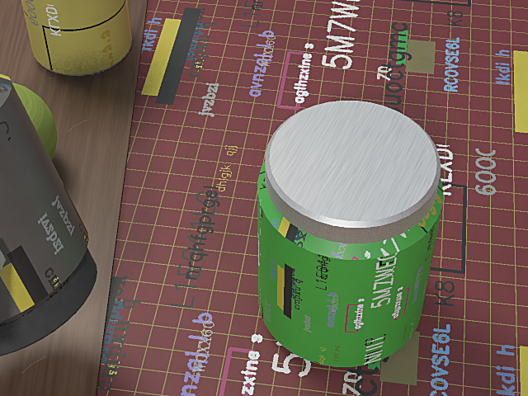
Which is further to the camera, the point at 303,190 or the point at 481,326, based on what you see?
the point at 481,326

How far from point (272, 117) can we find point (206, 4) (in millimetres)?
123

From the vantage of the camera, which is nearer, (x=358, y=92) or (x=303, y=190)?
(x=303, y=190)

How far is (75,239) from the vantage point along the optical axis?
46.2 cm

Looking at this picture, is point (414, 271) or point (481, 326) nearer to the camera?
point (414, 271)

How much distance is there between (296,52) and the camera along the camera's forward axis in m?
0.70

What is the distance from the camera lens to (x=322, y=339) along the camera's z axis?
51.1 centimetres

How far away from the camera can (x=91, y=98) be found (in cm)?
66.4

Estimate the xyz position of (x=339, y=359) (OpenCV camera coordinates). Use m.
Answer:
(0.038, 0.081, 0.522)

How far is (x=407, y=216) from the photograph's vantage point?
17.92 inches

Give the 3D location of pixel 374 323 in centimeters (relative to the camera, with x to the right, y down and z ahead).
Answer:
(5.3, 6.1, 50.2)

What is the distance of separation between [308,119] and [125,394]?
0.547 feet

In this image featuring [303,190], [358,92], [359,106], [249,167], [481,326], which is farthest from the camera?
[358,92]

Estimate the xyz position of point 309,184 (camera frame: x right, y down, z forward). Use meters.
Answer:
(0.020, -0.006, 0.465)

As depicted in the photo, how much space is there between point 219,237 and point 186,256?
0.02m

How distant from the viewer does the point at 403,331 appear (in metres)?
0.52

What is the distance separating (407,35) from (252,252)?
21.6 cm

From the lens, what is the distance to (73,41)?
651 mm

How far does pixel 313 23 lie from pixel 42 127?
0.22 meters

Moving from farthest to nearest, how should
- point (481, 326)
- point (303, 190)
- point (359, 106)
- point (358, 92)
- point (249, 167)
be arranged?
point (358, 92)
point (249, 167)
point (481, 326)
point (359, 106)
point (303, 190)

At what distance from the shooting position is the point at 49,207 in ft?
1.46

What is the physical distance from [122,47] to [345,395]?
0.929ft

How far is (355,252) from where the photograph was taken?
1.515ft
